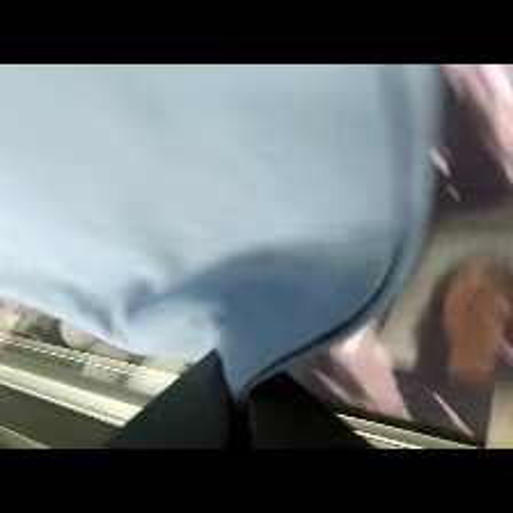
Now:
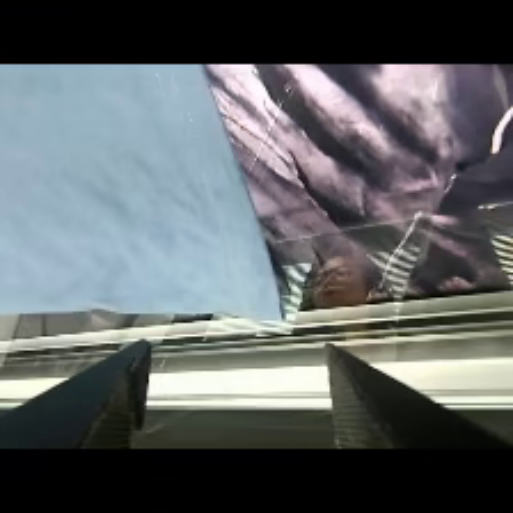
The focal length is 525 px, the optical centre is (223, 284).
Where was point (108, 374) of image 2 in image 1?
on the gripper
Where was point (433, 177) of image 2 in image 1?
out of view
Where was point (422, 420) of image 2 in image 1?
on the gripper
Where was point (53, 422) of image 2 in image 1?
on the gripper
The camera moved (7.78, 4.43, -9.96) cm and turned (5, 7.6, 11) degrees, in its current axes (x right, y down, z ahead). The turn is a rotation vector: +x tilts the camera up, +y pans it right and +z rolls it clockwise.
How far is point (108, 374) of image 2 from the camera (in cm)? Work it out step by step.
Same point in image 1: it moves with the camera, so can't triangulate
Estimated depth ≈ 13.4 cm
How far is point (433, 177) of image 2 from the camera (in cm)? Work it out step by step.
Same point in image 1: out of view, so can't triangulate
Estimated depth ≈ 21.8 cm
